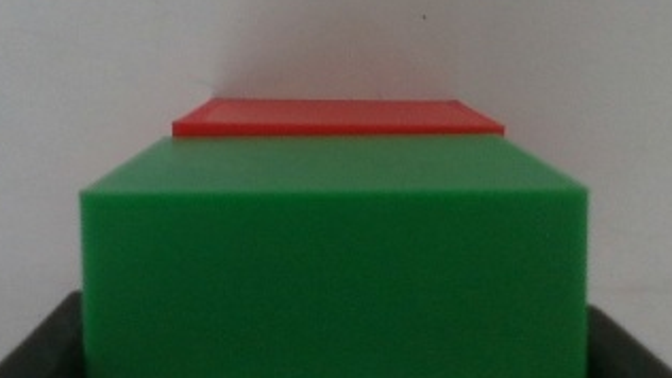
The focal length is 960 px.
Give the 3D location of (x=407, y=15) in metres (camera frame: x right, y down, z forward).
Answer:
(0.014, -0.033, 0.184)

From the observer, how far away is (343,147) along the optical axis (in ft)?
0.465

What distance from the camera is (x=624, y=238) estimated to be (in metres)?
0.192

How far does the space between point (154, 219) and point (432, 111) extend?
0.290ft

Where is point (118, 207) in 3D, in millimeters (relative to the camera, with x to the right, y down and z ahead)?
(-22, 2, 96)

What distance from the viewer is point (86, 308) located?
0.099m

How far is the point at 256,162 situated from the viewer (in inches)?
4.86

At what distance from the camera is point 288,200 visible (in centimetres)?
9.7

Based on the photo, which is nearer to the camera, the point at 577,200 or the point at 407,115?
the point at 577,200

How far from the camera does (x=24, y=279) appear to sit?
18.7cm

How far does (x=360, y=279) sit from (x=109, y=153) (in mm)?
98

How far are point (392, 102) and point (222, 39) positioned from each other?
0.035 meters

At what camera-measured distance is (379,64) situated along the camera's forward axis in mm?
185

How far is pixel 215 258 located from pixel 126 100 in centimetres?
9.3

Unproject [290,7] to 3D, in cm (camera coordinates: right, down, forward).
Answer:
(-0.9, -3.5, 18.2)

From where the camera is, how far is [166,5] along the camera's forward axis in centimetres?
18.1

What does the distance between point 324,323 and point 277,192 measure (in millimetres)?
14

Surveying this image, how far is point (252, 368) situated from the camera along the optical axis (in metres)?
0.100

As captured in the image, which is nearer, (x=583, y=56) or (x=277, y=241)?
(x=277, y=241)

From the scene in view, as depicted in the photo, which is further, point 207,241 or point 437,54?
point 437,54
